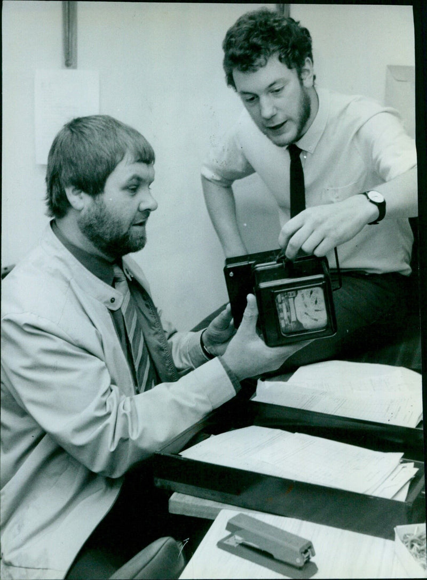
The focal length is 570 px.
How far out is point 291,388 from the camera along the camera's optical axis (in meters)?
1.51

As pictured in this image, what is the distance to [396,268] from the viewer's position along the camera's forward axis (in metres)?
1.53

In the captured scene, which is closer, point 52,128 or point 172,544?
point 172,544

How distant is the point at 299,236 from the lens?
4.71 feet

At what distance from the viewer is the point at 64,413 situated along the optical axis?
4.22 feet

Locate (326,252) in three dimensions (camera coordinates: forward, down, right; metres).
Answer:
(1.47, -0.10, 0.29)

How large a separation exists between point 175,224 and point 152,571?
2.58 feet

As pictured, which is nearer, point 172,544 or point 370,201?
point 172,544

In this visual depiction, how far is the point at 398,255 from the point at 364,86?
0.45 metres

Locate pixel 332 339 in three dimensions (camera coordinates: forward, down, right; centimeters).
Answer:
(151, 13, 31)

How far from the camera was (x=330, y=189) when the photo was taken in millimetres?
1472

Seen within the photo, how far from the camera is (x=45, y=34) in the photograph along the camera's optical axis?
1.36 meters

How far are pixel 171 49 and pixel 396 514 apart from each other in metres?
1.17

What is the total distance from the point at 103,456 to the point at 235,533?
0.36m

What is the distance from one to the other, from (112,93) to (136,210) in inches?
11.2

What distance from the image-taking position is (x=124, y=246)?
1413 millimetres

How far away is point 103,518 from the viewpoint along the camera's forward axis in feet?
4.33

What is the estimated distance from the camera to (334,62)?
4.73 ft

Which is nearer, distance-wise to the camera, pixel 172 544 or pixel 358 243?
pixel 172 544

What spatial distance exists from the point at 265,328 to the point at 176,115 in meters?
0.57

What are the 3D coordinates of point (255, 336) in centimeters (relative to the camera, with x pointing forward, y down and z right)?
(142, 12, 10)
